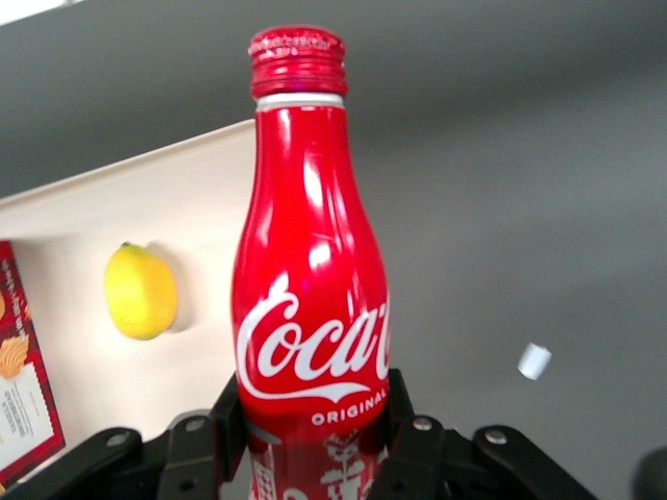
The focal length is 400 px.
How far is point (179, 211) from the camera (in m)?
0.376
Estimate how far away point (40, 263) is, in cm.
38.2
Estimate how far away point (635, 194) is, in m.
0.357
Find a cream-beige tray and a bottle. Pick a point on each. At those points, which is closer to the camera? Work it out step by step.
Cream-beige tray: at (116, 219), depth: about 37.9 cm
Bottle: at (311, 282), depth: about 10.2 cm
Compare the depths: 10.2 < 37.9
Closer to the camera: bottle
